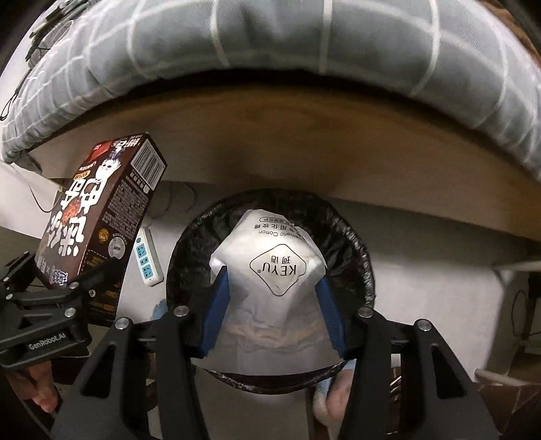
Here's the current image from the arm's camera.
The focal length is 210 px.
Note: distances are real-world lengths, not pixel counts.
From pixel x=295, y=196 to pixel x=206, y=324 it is 21.4 cm.
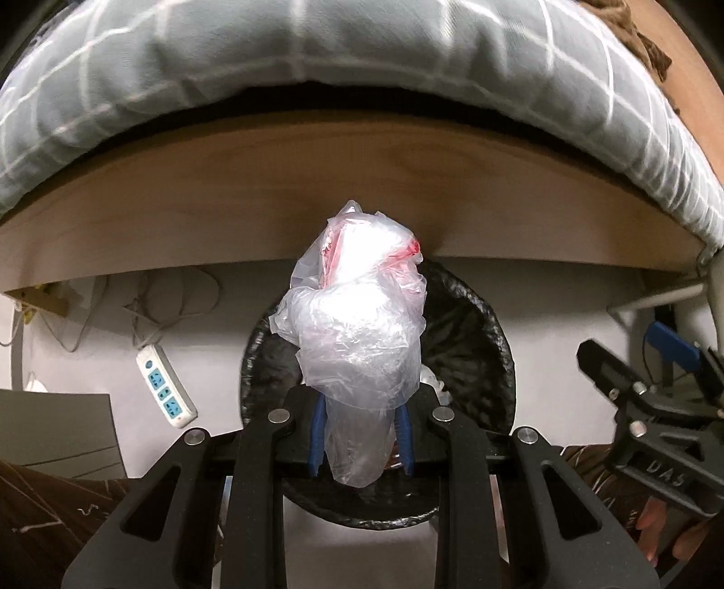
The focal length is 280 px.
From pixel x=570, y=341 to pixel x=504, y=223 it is 57.1 cm.
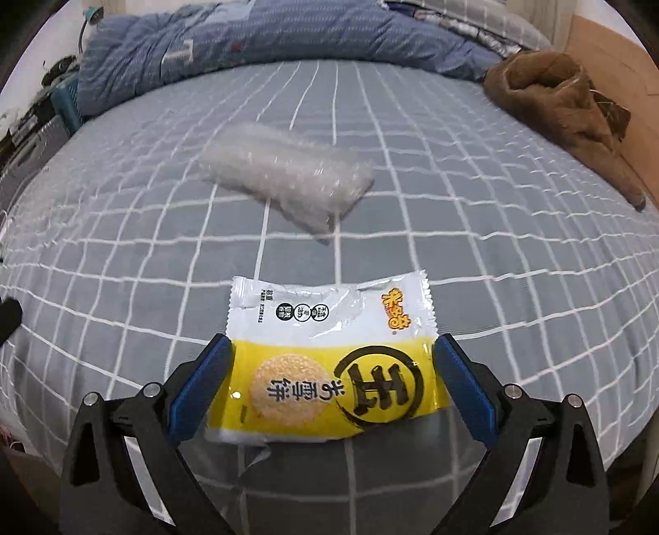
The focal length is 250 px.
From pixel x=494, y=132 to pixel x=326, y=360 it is 40.7 cm.
